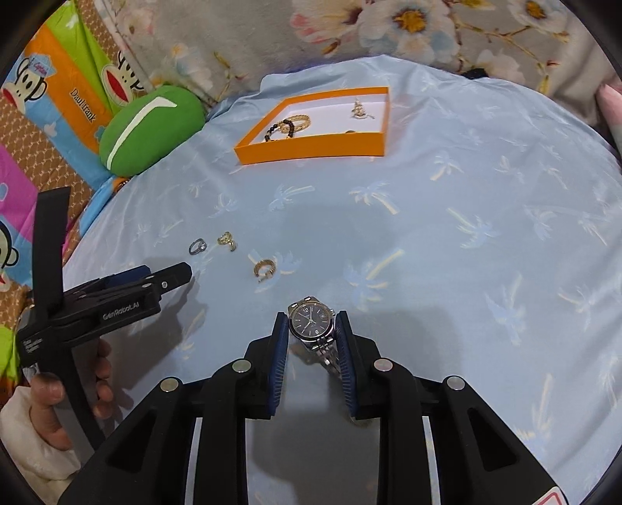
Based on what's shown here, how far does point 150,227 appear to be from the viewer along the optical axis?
0.299 m

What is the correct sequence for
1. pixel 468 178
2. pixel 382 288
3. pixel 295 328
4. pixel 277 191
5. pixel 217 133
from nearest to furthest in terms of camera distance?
pixel 295 328 < pixel 382 288 < pixel 468 178 < pixel 277 191 < pixel 217 133

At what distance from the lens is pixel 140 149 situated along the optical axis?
0.486 meters

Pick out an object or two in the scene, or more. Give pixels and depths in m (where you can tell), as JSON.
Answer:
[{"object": "silver wristwatch", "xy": [311, 323], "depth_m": 0.123}, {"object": "cartoon-print sheet", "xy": [51, 117]}]

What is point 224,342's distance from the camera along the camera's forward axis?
16.1 centimetres

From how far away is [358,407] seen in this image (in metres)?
0.065

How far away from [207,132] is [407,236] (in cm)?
52.1

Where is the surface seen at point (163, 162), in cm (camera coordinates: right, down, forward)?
(-37.8, -24.9, 48.6)

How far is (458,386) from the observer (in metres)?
0.062

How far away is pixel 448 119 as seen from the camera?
10.90 inches

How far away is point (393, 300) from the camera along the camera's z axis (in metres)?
0.150

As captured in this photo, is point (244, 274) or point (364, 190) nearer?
point (244, 274)

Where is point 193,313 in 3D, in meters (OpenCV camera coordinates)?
(-0.101, 0.045, 0.184)

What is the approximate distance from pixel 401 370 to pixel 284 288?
0.117 metres

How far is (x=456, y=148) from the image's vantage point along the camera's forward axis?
23.2cm

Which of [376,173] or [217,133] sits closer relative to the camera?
[376,173]

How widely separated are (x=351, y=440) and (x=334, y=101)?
1.597 feet

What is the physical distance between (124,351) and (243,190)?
0.759ft
